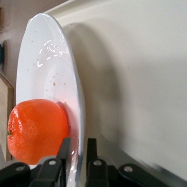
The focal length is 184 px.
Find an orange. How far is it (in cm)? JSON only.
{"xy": [36, 129], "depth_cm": 18.2}
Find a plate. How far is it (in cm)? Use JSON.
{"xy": [48, 72], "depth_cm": 25.3}
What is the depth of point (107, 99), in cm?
16.1
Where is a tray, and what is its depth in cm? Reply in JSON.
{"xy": [166, 63], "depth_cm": 10.9}
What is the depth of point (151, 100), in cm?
11.9
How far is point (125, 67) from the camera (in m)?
0.141
